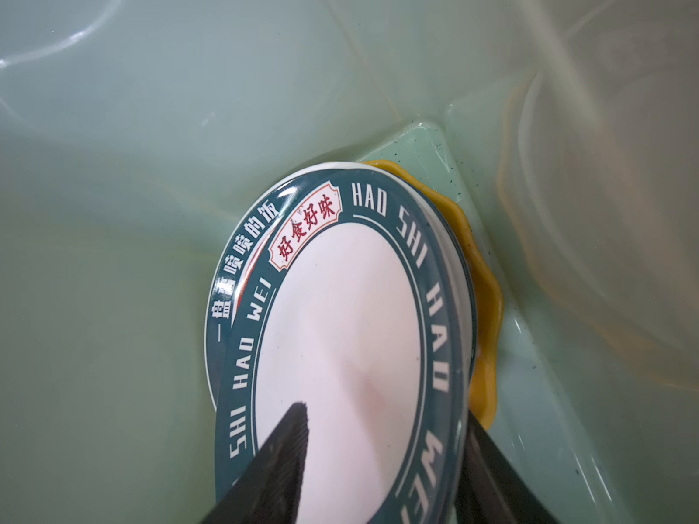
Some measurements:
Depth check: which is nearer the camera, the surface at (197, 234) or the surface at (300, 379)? surface at (300, 379)
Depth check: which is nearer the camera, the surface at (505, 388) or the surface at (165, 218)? surface at (505, 388)
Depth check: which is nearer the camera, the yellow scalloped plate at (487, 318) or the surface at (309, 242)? yellow scalloped plate at (487, 318)
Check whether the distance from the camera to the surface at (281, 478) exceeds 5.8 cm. Yep.
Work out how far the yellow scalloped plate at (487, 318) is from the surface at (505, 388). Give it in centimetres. 4.2
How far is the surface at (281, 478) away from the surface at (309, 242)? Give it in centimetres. 11.7
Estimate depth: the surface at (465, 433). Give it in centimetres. 7.4
